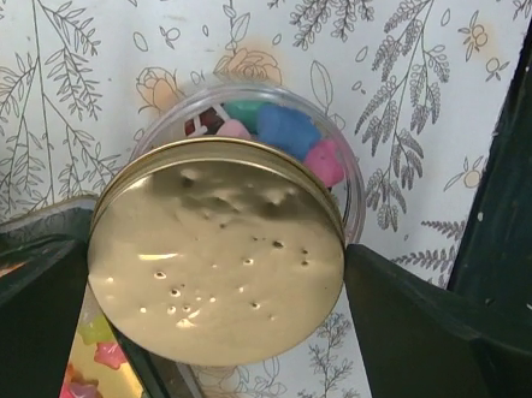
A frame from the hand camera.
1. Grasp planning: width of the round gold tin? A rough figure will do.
Roughly 8 cm.
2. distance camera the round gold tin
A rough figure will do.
Roughly 14 cm.
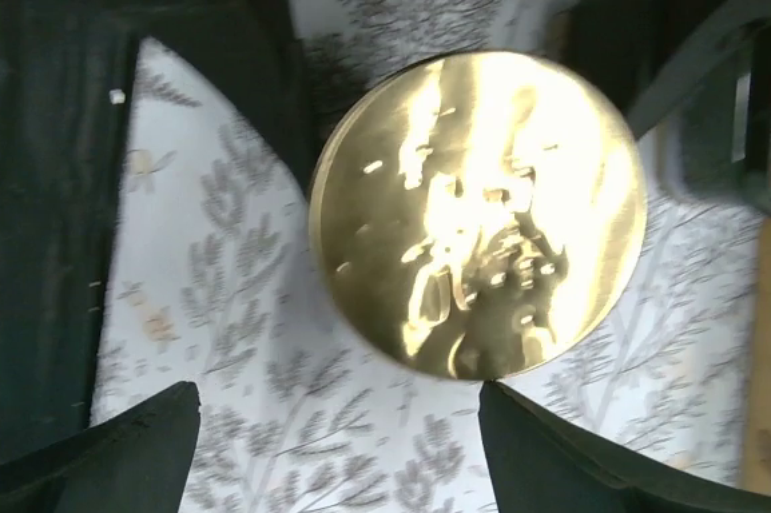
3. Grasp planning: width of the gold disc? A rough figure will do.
Roughly 8 cm.
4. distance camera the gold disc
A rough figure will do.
Roughly 13 cm.
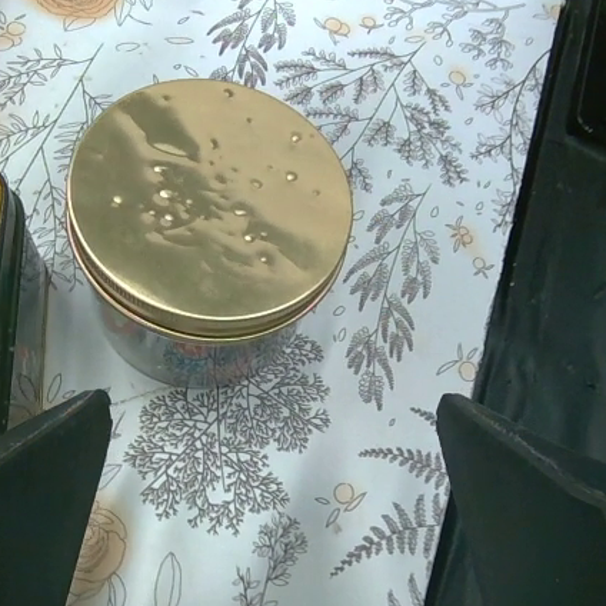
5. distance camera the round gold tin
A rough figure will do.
Roughly 16 cm.
